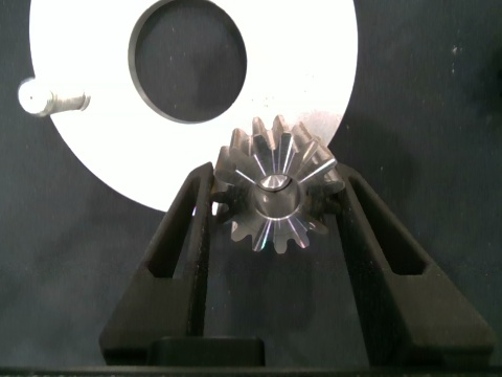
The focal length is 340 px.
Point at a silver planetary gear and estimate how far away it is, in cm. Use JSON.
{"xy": [275, 173], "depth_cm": 10.7}
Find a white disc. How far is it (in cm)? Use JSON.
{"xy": [141, 150], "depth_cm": 15.9}
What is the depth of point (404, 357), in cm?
6.5
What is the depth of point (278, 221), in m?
0.110
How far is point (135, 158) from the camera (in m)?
0.160
